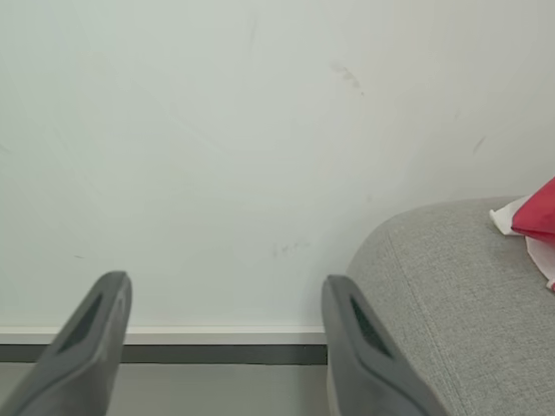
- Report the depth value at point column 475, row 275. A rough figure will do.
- Around 15 in.
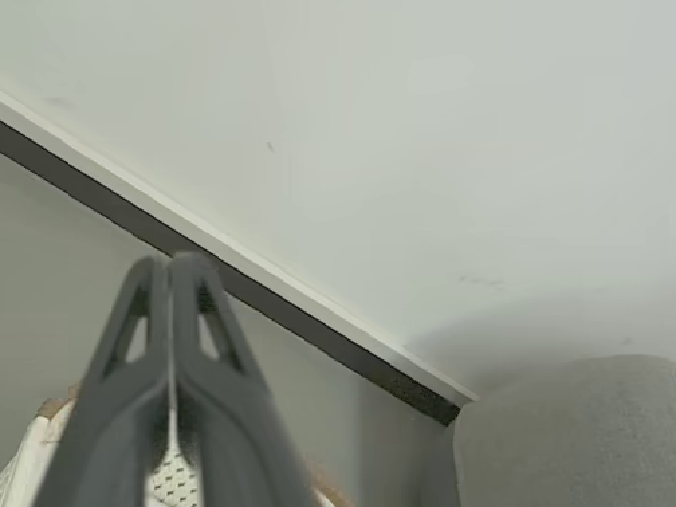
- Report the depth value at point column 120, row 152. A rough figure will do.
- Around 27 in.
